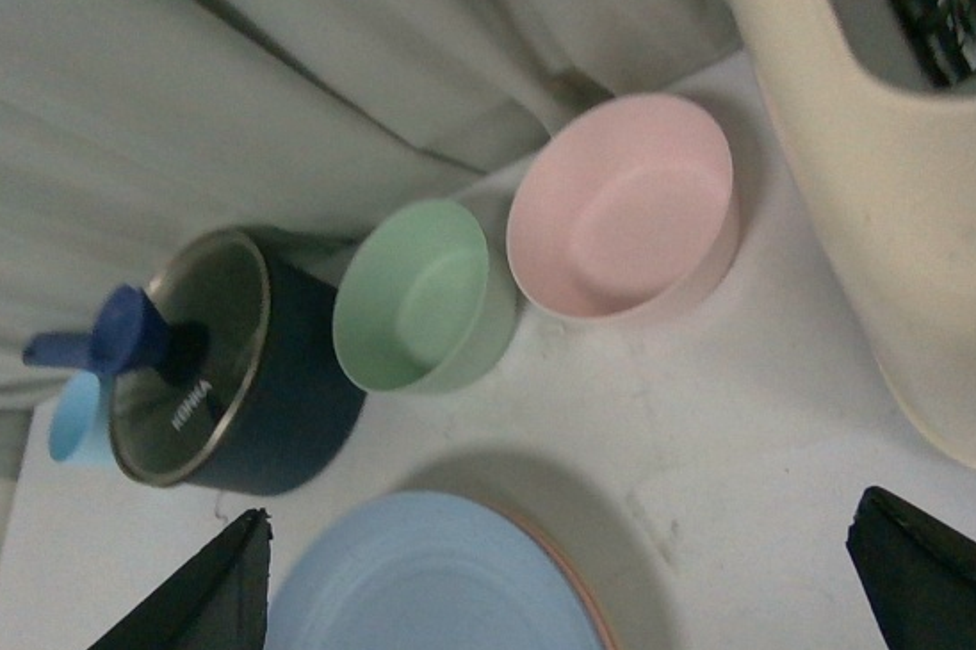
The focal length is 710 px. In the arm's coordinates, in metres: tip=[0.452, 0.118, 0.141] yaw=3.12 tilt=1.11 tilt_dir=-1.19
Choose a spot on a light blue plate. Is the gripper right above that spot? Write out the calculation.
Light blue plate: pixel (433, 647)
Going straight down, the gripper lands at: (855, 627)
Offset right in the image ≈ -0.195 m
Offset up in the image ≈ -0.004 m
Image right, in the arm's axes = (cos(yaw), sin(yaw)) = (cos(3.12), sin(3.12)) = (-1.000, 0.022)
Image up, in the arm's axes = (-sin(yaw), cos(yaw)) = (-0.022, -1.000)
Move = offset right × image right + offset up × image up = -0.195 × (-1.000, 0.022) + (-0.004) × (-0.022, -1.000) = (0.195, 0.000) m
New position = tip + move = (0.452, 0.118) + (0.195, 0.000) = (0.647, 0.118) m
Length of the move = √(0.195² + 0.000²) = 0.195 m
Lined up (within 0.02 m)? 0.195 ≥ 0.02, so no
